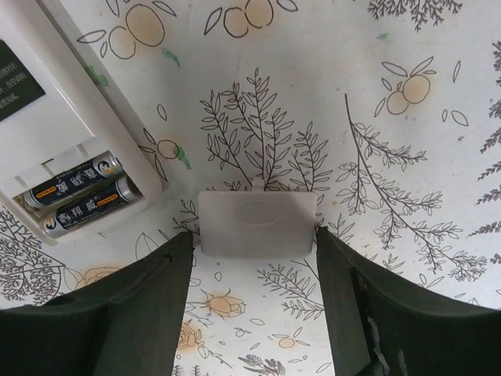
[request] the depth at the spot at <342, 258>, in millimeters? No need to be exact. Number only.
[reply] 106
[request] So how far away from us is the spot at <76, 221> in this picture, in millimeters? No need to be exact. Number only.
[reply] 127
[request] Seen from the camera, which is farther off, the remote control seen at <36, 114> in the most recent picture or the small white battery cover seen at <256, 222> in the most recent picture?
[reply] small white battery cover
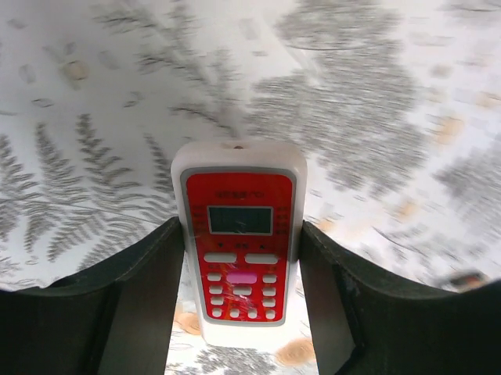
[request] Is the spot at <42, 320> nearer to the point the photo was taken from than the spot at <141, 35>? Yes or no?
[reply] Yes.
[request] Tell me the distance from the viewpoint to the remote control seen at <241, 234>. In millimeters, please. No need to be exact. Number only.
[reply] 133
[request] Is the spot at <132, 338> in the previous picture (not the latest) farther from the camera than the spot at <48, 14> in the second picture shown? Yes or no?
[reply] No.
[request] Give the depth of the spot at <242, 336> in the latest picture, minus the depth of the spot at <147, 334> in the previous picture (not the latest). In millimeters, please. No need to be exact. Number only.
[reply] 88
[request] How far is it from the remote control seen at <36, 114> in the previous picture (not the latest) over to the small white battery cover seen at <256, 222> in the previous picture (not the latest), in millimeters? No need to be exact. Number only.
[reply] 87
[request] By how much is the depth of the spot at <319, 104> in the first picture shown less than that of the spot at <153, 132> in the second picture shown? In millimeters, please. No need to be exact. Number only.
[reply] 29
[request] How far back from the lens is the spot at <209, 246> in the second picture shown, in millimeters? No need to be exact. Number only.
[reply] 138
